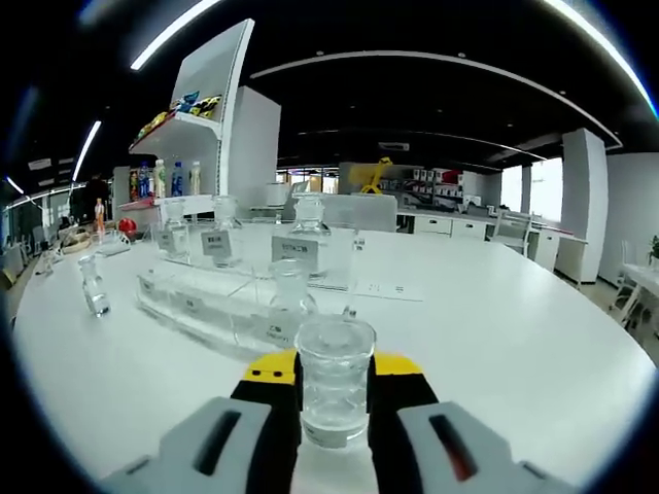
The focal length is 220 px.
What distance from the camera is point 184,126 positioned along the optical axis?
26.72 inches

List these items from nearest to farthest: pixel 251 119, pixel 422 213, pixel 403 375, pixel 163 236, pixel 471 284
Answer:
pixel 403 375
pixel 163 236
pixel 471 284
pixel 422 213
pixel 251 119

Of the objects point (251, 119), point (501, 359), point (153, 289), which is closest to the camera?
point (501, 359)

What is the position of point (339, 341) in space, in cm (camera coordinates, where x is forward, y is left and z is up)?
(9.6, -0.1, -4.4)

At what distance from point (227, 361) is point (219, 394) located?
0.045 metres

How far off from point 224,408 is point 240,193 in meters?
2.935

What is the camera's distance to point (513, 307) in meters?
0.267

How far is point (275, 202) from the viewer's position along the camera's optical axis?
8.355 feet

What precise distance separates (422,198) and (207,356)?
5.591m

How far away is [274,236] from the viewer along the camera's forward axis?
21.5cm

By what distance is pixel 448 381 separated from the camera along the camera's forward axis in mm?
153

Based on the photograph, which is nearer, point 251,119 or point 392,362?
point 392,362

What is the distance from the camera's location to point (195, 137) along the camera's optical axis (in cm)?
82.7

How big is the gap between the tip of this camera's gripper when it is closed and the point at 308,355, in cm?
4.7

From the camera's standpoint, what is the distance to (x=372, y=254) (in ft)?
1.868

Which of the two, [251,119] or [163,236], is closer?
[163,236]

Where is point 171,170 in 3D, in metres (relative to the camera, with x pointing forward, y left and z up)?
(0.929, 0.971, 0.452)

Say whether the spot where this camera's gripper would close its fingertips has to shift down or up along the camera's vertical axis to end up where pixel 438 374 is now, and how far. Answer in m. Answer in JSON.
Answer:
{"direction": "down", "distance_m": 0.065}

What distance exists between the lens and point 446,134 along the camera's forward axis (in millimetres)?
3878

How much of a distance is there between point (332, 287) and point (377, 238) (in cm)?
61.0

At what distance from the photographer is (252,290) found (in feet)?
0.677

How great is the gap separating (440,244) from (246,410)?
0.780m

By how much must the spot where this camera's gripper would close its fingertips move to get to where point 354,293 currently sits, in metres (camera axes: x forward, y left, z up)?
(0.214, -0.016, -0.019)

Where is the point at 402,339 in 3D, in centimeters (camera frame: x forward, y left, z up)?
(22.4, -7.3, -10.4)

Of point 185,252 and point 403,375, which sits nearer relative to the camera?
point 403,375

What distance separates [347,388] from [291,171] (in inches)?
235.93

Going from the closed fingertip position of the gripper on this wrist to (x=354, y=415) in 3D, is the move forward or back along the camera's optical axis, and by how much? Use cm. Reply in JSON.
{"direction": "back", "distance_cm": 3.8}
